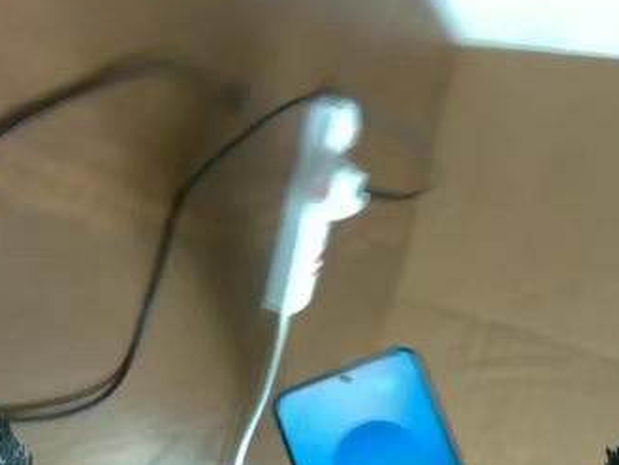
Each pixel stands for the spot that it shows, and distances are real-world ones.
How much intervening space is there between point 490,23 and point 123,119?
662 millimetres

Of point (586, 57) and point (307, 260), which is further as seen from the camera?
point (586, 57)

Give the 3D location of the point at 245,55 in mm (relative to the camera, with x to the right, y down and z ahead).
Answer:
(-49, -136, 477)

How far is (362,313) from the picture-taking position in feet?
2.862

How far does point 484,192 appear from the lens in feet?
3.080

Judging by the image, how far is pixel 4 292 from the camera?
0.329 metres

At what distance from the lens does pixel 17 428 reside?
1.178ft

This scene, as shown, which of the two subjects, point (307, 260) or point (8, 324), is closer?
point (8, 324)

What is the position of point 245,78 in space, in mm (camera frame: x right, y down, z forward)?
(-50, -120, 485)

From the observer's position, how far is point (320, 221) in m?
0.591

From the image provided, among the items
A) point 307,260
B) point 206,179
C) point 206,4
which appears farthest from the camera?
point 307,260

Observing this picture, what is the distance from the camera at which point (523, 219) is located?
90.8cm

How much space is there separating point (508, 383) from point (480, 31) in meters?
0.526

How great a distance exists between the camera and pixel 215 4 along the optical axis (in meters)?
0.430

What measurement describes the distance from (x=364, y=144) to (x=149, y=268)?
36.9cm

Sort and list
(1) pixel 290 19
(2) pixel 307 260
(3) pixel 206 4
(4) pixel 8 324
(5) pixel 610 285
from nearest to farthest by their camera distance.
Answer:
(4) pixel 8 324 < (3) pixel 206 4 < (1) pixel 290 19 < (2) pixel 307 260 < (5) pixel 610 285

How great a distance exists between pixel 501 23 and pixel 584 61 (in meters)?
0.138

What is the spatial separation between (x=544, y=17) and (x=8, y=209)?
0.733 m

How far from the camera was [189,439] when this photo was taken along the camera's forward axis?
537 millimetres

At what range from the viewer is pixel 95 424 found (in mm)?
419

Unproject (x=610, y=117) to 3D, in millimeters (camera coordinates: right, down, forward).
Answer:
(426, -162, 863)

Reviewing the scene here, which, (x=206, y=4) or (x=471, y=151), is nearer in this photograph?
(x=206, y=4)

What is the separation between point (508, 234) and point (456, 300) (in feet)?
0.420
